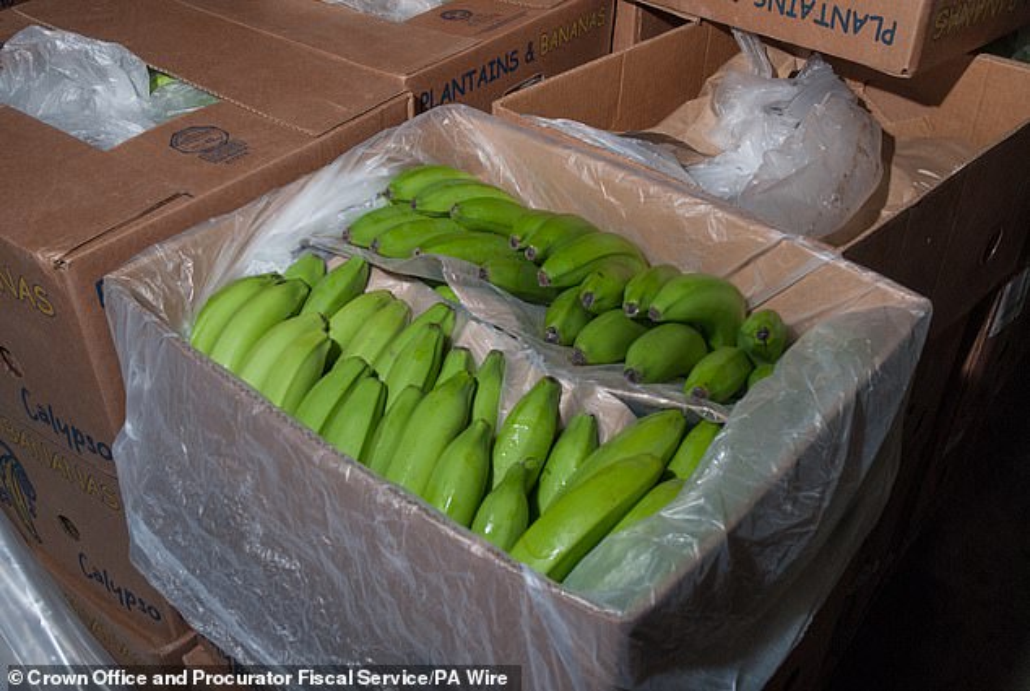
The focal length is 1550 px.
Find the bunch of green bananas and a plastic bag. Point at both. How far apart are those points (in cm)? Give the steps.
Bunch of green bananas: at (444, 412), depth ≈ 119.7 cm
Plastic bag: at (791, 147), depth ≈ 153.8 cm
Gap in the image plane ≈ 41.2 cm
Depth gap = 153.8 − 119.7 = 34.1 cm
Straight-line distance = √(gap in the image plane² + depth gap²) = √(41.2² + 34.1²) = 53.5 cm
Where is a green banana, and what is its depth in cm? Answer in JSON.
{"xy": [585, 516], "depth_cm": 109.4}
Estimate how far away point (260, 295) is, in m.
1.30
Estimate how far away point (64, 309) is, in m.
1.29
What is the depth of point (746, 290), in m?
1.33
